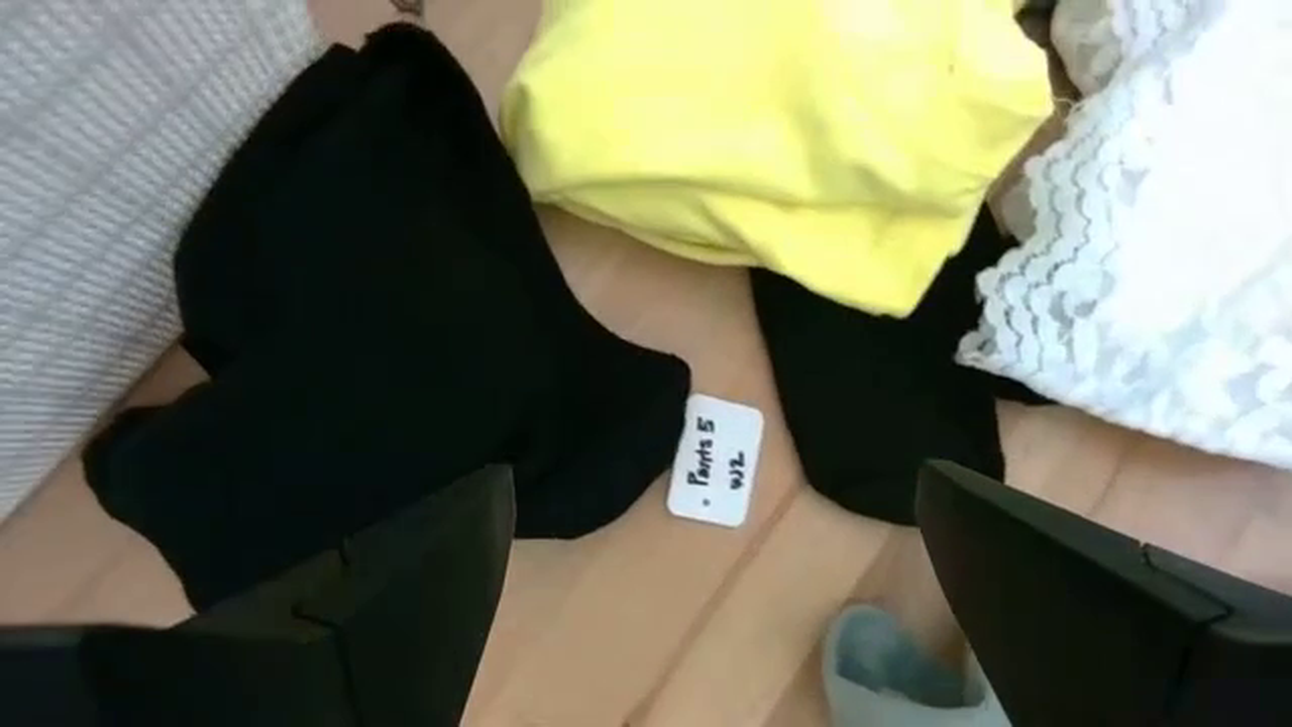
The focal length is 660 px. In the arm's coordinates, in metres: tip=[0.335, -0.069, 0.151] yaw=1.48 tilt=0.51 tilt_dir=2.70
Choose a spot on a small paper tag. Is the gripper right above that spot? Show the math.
Small paper tag: pixel (715, 463)
Spot straight below the gripper: (605, 467)
Offset right in the image ≈ 0.048 m
Offset up in the image ≈ 0.001 m
Image right, in the arm's axes = (cos(yaw), sin(yaw)) = (cos(1.48), sin(1.48)) = (0.091, 0.996)
Image up, in the arm's axes = (-sin(yaw), cos(yaw)) = (-0.996, 0.091)
Move = offset right × image right + offset up × image up = 0.048 × (0.091, 0.996) + 0.001 × (-0.996, 0.091) = (0.003, 0.048) m
Target = tip + move = (0.335, -0.069) + (0.003, 0.048) = (0.338, -0.021) m
Length of the move = √(0.003² + 0.048²) = 0.048 m
Lined up (within 0.02 m)? 0.048 ≥ 0.02, so no
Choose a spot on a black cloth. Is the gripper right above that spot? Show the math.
Black cloth: pixel (384, 346)
Spot straight below the gripper: (605, 467)
Offset right in the image ≈ -0.078 m
Offset up in the image ≈ 0.041 m
Image right, in the arm's axes = (cos(yaw), sin(yaw)) = (cos(1.48), sin(1.48)) = (0.091, 0.996)
Image up, in the arm's axes = (-sin(yaw), cos(yaw)) = (-0.996, 0.091)
Move = offset right × image right + offset up × image up = -0.078 × (0.091, 0.996) + 0.041 × (-0.996, 0.091) = (-0.048, -0.074) m
Target = tip + move = (0.335, -0.069) + (-0.048, -0.074) = (0.287, -0.143) m
Length of the move = √((-0.048)² + (-0.074)²) = 0.088 m
Lined up (within 0.02 m)? 0.088 ≥ 0.02, so no
